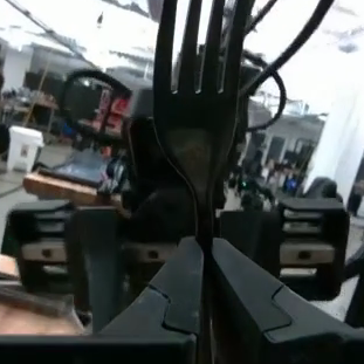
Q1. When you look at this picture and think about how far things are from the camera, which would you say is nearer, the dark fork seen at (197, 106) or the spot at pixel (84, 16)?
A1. The dark fork seen at (197, 106)

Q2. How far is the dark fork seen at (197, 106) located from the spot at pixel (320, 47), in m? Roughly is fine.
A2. Roughly 5.4 meters

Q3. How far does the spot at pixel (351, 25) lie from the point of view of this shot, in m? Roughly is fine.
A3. Roughly 4.5 meters

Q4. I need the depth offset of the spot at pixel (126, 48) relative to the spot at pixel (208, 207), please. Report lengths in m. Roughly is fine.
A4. Roughly 5.1 meters

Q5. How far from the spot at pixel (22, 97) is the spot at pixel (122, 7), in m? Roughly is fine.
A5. Roughly 1.8 meters

